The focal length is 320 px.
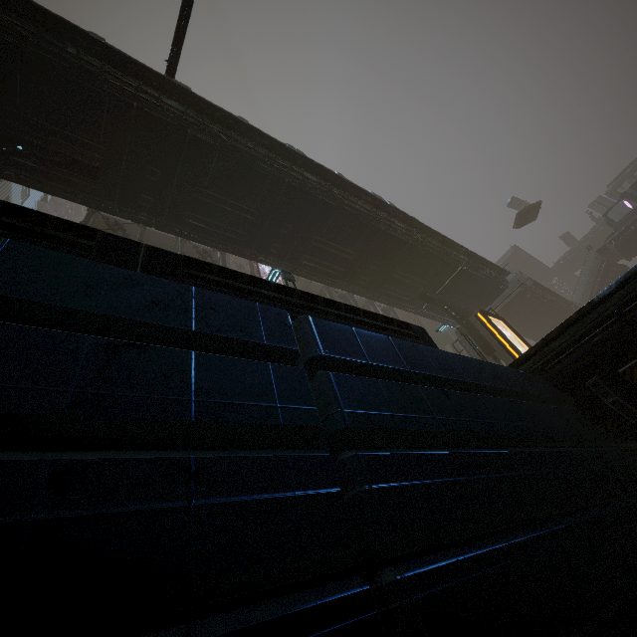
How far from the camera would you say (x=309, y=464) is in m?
2.59

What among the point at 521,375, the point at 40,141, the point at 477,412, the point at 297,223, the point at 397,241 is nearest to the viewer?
the point at 477,412

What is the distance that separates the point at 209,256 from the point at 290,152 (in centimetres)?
1006

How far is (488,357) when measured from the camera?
2022 centimetres

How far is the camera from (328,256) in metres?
17.6

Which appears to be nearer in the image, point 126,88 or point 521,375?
point 521,375

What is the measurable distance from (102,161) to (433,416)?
1405 cm

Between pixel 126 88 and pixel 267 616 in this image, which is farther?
pixel 126 88

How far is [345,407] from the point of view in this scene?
331 cm

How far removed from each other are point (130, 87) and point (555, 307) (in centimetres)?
3977

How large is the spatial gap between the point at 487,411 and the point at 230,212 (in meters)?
13.2

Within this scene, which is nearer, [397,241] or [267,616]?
[267,616]

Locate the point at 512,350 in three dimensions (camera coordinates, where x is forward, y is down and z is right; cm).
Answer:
(1465, 149, 890)

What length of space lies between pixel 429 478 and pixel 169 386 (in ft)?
8.55

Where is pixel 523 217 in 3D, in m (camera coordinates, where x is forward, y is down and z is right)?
(33.12, -10.51, 21.27)

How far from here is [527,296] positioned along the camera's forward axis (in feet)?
101

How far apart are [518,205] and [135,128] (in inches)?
2110

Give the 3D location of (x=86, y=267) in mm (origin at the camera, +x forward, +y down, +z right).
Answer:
(2877, -463, -2099)

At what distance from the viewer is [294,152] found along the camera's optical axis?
14234 mm

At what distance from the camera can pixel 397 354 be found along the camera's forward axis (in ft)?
15.5

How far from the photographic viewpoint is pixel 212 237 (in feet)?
49.5

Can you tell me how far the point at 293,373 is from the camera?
327 centimetres

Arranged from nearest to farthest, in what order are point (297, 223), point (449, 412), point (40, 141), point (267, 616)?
1. point (267, 616)
2. point (449, 412)
3. point (40, 141)
4. point (297, 223)
